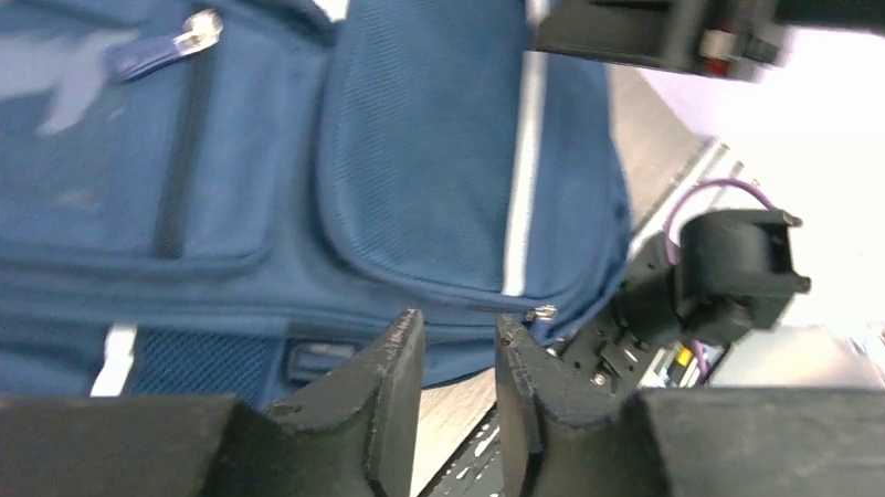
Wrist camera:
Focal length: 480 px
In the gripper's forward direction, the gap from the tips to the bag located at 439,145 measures 11.1 cm.
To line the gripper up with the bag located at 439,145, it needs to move 1.0 cm left.
